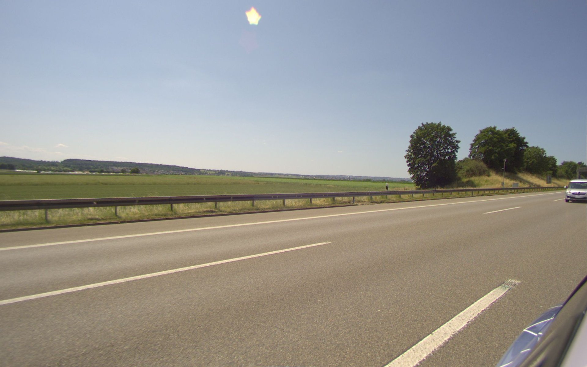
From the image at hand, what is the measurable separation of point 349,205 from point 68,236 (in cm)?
1385

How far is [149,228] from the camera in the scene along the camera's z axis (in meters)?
9.36

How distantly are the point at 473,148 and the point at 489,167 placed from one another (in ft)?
31.3

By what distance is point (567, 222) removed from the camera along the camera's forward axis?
36.8 feet

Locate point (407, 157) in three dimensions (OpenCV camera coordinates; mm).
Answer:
(24187, -4406, 62554)

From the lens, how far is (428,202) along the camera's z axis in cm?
2178

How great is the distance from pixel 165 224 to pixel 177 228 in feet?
3.67

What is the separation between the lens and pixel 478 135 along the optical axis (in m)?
68.7

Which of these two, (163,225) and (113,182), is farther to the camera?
(113,182)

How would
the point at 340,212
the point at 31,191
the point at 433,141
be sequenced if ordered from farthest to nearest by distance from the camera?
the point at 433,141
the point at 31,191
the point at 340,212

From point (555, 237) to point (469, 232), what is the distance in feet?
6.85

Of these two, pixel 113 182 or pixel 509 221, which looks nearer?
pixel 509 221

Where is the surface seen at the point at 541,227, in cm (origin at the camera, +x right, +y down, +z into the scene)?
(834, 150, 1005)

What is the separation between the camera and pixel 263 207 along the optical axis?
14685 mm

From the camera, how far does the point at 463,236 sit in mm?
8240

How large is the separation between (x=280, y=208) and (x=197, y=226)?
576cm

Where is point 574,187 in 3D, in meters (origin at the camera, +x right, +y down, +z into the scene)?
(22.69, 0.61, 24.22)

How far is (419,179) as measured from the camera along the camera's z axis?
6021 centimetres

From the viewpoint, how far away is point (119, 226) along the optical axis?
984cm

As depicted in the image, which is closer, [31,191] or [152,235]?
[152,235]

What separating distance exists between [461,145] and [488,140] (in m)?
14.3

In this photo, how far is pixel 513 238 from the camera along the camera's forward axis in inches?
317

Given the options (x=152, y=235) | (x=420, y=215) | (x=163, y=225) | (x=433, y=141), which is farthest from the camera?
(x=433, y=141)
